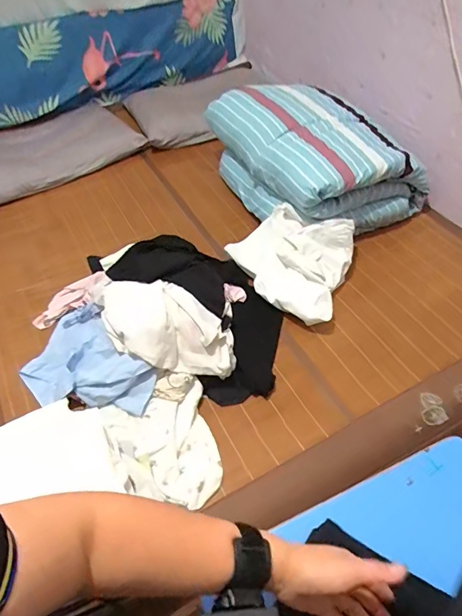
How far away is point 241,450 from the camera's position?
0.93m

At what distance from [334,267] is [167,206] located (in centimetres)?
75.6

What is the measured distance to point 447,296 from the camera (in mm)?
1195

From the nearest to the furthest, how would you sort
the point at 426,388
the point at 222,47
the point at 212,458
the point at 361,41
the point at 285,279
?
1. the point at 212,458
2. the point at 426,388
3. the point at 285,279
4. the point at 361,41
5. the point at 222,47

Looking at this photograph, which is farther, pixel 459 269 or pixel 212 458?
pixel 459 269

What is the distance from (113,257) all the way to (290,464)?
0.72 meters

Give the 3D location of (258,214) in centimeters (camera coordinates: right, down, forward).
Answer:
(9.4, -32.4, 143.7)

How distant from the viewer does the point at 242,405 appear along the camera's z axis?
100.5 cm

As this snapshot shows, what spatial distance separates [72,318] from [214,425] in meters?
0.49

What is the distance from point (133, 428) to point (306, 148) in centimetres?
90.5

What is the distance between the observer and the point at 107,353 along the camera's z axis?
97.6 centimetres

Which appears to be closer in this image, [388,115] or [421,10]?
[421,10]

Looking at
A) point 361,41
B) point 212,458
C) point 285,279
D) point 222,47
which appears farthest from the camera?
point 222,47

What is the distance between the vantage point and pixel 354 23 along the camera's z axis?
1.52 metres

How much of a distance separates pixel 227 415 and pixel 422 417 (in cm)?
46.0

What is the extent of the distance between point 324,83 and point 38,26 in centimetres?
115.6

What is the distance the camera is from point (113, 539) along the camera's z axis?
305 millimetres

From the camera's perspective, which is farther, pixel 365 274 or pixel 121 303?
pixel 365 274

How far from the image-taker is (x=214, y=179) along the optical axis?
1.64 meters

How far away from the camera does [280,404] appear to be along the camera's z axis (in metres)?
1.01

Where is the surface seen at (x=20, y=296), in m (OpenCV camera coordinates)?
(-0.649, -0.037, 1.274)

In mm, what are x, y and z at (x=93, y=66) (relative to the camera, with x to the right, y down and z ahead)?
(-603, -1056, 1812)

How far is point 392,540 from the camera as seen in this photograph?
1.581 feet
